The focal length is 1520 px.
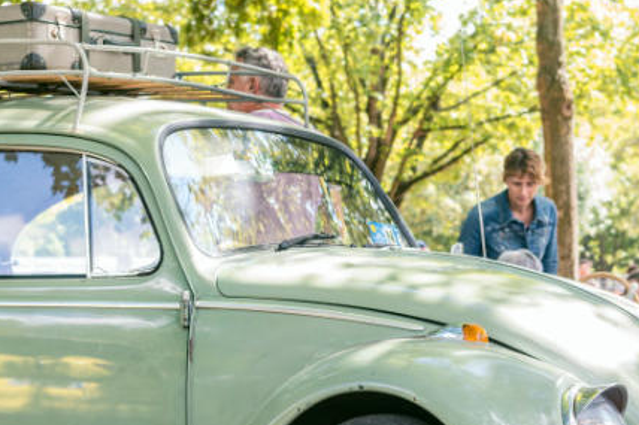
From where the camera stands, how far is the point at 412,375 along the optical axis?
175 inches

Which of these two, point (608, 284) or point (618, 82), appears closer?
point (608, 284)

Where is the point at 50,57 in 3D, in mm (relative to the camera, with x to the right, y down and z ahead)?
(-1061, -612, 5979)

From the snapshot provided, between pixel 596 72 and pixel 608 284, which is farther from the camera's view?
pixel 596 72

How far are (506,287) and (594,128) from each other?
87.8 ft

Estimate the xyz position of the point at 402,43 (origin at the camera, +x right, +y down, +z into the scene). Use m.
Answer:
(1.54, -3.14, 28.72)

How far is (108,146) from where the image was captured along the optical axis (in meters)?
5.44

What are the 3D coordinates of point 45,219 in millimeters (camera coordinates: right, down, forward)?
(-990, 26, 5465)

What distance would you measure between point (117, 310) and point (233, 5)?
11958 mm

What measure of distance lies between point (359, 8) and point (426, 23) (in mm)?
1356

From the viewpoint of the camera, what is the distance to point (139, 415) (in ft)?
16.5

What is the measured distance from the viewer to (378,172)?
29.9m

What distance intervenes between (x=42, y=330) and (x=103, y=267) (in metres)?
0.30

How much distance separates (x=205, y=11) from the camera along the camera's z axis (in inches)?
677

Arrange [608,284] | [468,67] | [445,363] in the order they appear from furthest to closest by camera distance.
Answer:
[468,67] > [608,284] > [445,363]

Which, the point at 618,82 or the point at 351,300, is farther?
the point at 618,82

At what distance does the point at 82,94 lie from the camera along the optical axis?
5.49 m

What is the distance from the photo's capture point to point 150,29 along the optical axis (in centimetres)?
668

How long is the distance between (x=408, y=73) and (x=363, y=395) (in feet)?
81.8

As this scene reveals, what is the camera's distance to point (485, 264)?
17.3 ft

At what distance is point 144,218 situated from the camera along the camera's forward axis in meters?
5.30

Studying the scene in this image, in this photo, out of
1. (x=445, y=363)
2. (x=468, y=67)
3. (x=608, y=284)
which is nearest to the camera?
(x=445, y=363)

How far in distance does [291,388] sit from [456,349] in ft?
1.74
